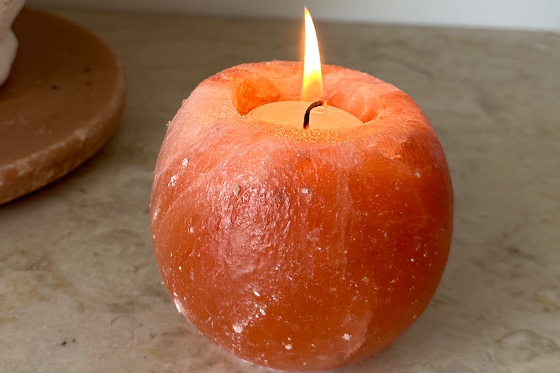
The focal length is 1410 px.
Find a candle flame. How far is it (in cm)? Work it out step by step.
Location: (311, 62)
Edges: (307, 8), (313, 101)
Size in the image = sqrt((313 - 307)^2 + (101 - 8)^2) = 93 px
Physical size: about 2.7 cm
Distance = focal length * physical size / size in the image = 1410 * 2.7 / 93 = 40.9 cm
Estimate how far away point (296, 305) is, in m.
0.381
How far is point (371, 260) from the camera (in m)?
0.379
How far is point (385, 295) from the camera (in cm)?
38.4
